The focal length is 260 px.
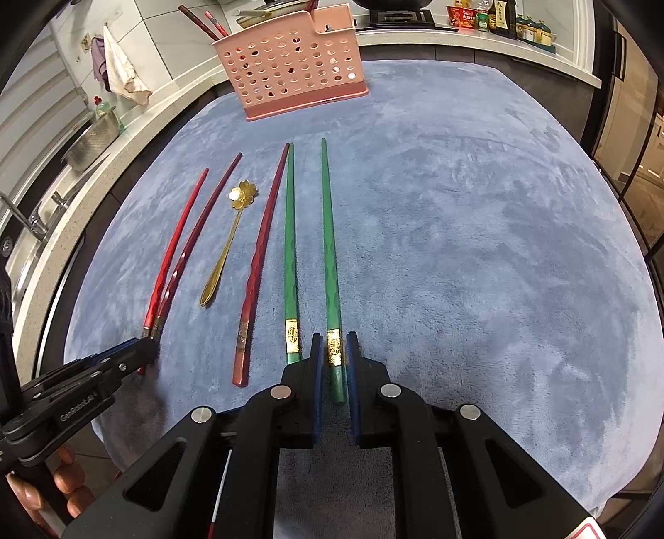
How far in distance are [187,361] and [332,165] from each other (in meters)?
0.198

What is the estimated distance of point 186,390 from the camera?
0.140 m

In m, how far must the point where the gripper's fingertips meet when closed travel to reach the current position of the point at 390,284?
0.049

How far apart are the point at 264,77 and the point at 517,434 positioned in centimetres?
43.2

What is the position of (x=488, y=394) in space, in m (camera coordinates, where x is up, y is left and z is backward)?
(-0.058, -0.078, -0.103)

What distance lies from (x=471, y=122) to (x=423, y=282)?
8.39 inches

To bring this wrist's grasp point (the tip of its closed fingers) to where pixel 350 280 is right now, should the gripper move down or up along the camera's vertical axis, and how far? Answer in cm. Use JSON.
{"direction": "up", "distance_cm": 3.6}

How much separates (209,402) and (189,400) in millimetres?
18

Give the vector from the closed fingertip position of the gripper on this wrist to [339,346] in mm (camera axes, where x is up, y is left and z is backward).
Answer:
(1, -2, -4)

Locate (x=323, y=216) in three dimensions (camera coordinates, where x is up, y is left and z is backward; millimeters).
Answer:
(45, 7, -183)

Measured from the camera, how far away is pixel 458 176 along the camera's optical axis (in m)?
0.177

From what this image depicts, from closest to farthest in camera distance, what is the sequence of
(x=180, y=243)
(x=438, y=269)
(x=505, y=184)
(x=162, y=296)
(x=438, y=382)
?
(x=438, y=382)
(x=438, y=269)
(x=505, y=184)
(x=162, y=296)
(x=180, y=243)

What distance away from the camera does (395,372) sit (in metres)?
0.122

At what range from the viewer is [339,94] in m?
0.287

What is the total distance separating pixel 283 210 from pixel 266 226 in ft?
0.065

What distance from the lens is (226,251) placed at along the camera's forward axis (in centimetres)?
19.0

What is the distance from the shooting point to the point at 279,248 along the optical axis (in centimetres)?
17.9

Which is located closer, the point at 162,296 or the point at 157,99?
the point at 162,296

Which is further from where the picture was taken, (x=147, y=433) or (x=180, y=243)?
(x=180, y=243)

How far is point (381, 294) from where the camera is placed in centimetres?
14.5

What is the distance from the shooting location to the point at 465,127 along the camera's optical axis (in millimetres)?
211

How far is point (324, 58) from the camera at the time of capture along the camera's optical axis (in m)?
0.237

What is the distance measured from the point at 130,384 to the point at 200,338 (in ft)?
0.301

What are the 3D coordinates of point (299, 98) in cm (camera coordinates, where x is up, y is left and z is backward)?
(24.9, 4.8, -28.9)

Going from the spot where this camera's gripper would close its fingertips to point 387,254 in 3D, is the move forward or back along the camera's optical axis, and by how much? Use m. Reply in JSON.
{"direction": "forward", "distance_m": 0.027}

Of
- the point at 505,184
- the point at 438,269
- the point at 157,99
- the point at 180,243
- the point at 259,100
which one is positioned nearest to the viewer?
the point at 438,269

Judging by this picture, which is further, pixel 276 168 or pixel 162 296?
pixel 276 168
